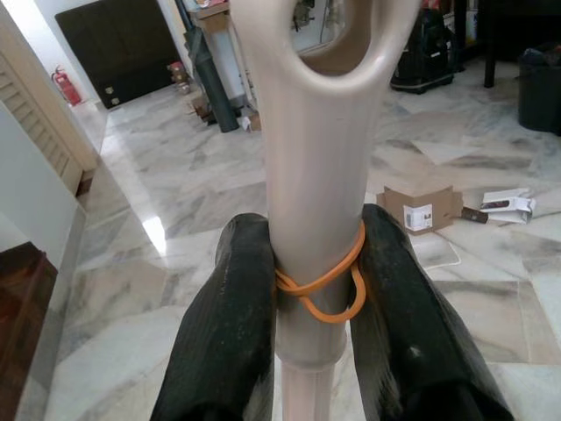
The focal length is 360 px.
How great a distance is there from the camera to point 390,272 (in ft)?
0.216

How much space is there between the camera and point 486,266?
3.292ft

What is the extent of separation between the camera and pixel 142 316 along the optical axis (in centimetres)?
117.7

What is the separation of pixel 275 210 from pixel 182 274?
1.295 m

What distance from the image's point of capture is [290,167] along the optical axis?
6.5 cm

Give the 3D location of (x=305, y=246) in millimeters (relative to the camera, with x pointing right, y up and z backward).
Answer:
(5, -8, -72)

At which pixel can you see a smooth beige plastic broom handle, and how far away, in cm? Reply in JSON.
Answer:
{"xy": [312, 157], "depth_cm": 6.3}

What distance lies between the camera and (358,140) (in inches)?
2.52

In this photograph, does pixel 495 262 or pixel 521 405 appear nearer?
pixel 521 405

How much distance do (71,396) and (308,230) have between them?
122.1cm

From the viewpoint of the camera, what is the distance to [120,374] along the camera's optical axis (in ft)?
3.325

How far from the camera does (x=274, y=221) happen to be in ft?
0.244

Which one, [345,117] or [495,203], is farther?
[495,203]

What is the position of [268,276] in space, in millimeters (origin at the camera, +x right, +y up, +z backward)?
(-2, -13, -67)

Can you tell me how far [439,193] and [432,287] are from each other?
1.110 metres

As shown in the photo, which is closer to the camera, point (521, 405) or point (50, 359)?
point (521, 405)

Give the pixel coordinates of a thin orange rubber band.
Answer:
[326, 289]

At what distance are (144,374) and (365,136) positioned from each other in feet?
3.661

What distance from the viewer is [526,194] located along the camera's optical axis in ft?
3.644
